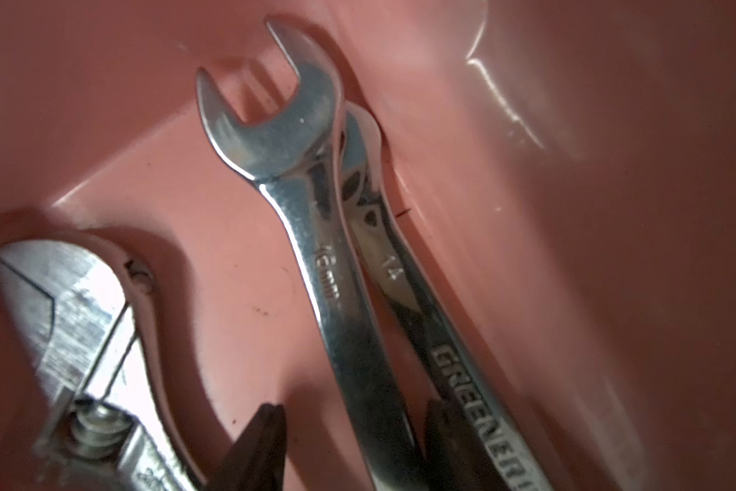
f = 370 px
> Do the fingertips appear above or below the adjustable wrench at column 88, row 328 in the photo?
below
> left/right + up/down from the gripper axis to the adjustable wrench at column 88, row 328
6.7 centimeters to the left, then 2.3 centimeters up
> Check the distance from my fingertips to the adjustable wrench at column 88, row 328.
7.1 centimeters
